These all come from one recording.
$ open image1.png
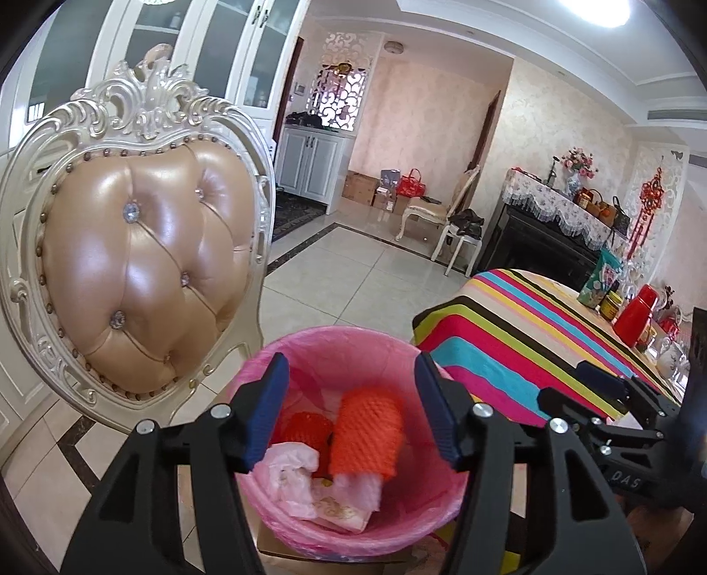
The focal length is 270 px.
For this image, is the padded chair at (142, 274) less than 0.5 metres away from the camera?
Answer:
Yes.
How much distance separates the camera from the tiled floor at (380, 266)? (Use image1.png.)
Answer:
2.33 metres.
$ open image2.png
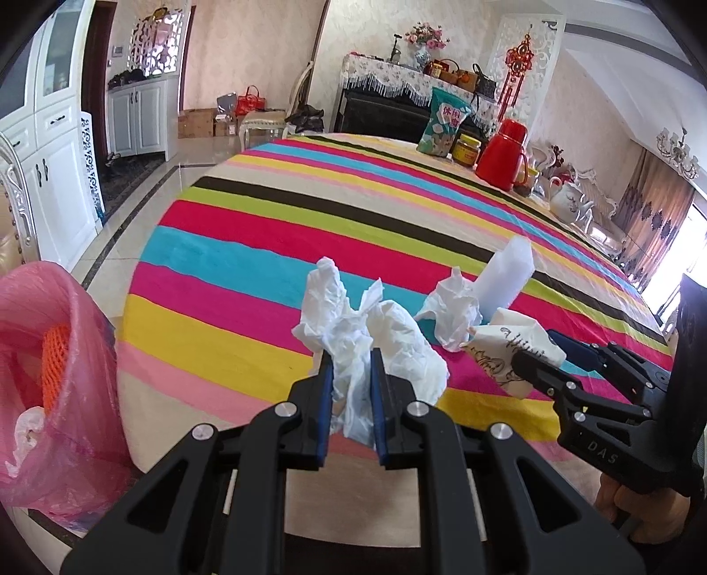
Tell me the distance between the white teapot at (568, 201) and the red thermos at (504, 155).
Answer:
0.29 metres.
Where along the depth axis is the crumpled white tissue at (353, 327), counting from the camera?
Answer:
0.12 metres.
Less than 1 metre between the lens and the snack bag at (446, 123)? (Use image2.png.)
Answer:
Yes.
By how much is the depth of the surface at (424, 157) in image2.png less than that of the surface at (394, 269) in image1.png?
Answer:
1.62 metres.
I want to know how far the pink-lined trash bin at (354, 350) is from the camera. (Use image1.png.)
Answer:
0.32 metres.
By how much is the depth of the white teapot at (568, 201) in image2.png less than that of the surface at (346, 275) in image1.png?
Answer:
1.38 metres.
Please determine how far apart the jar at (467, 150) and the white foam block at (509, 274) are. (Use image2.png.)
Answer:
0.74 metres.
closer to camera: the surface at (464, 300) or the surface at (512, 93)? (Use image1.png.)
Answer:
The surface at (464, 300).
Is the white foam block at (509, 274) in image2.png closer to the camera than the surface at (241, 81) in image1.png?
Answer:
Yes.
